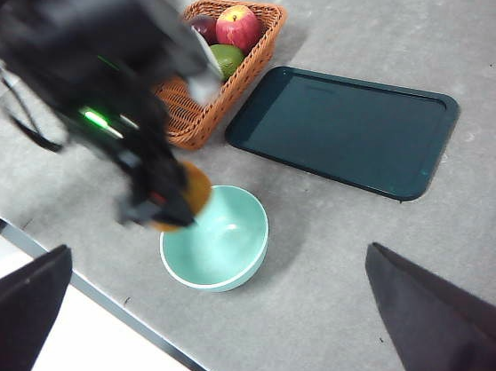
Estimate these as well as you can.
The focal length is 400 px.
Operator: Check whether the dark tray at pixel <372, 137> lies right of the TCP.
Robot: Yes.
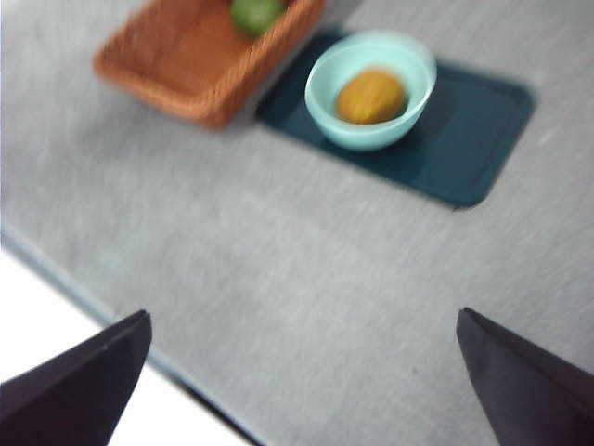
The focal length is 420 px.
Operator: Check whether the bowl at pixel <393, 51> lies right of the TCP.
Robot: Yes.
